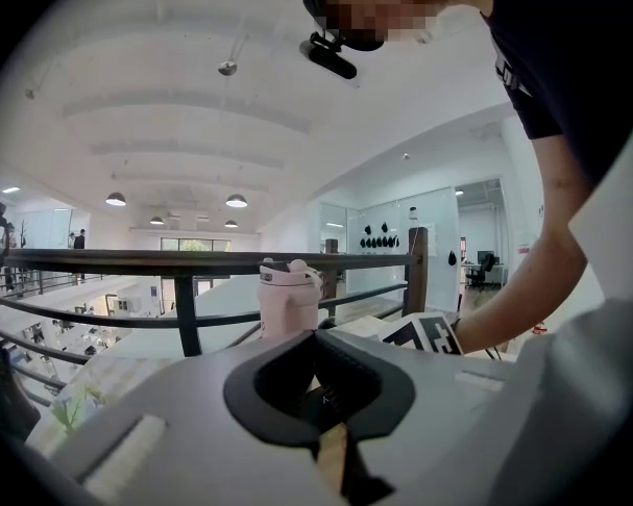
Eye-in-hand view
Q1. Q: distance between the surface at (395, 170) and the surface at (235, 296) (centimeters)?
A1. About 414.8 centimeters.

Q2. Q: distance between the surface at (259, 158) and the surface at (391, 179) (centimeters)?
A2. About 364.7 centimeters.

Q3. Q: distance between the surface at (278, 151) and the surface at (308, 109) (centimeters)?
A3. About 153.6 centimeters.

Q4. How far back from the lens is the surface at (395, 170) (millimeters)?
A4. It's about 3330 millimeters away.

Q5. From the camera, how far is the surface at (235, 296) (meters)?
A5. The depth is 1.558 meters.

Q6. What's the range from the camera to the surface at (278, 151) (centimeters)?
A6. I'd say 377.3 centimeters.

